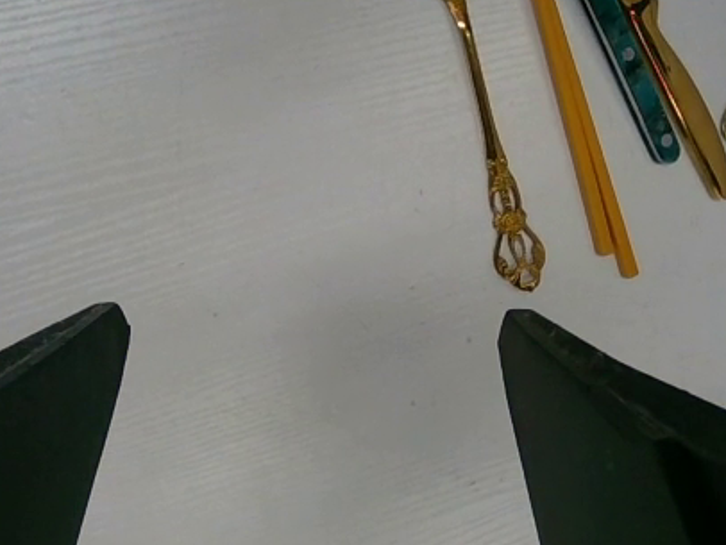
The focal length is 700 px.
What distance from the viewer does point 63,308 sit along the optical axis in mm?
286

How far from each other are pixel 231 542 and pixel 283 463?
0.144 feet

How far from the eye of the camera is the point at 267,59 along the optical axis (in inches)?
11.27

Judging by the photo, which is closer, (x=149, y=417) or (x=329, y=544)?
(x=149, y=417)

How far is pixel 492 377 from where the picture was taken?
1.114ft

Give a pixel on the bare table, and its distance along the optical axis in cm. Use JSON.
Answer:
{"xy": [131, 70], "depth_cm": 27.4}

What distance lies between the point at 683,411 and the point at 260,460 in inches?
10.02

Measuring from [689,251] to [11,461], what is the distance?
0.333m

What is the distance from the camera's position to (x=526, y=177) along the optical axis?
324mm

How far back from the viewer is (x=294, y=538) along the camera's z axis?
331 mm

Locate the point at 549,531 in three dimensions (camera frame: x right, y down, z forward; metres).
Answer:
(0.031, 0.044, 0.121)

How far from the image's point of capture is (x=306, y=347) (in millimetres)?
314

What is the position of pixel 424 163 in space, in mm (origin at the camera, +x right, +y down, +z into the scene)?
(27, -49, 311)

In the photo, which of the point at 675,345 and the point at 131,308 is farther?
the point at 675,345

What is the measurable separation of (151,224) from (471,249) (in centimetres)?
14.3

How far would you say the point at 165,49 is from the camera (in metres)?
0.276

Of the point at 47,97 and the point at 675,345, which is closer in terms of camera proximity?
the point at 47,97

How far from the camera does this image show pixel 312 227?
0.304 meters
